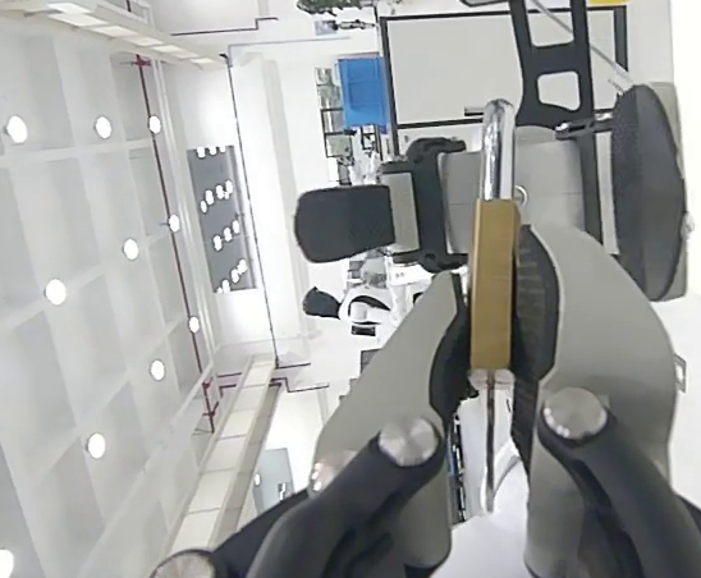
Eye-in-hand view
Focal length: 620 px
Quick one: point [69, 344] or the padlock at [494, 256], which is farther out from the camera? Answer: Point [69, 344], I'd say.
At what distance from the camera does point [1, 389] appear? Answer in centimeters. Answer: 447.7 cm, roughly.
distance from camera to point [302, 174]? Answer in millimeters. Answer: I'd estimate 6660 mm.
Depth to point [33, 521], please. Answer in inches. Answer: It's about 178.3 in away.
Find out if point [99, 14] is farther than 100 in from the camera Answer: yes
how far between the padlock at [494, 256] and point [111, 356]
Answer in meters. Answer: Roughly 6.122 m in a straight line.
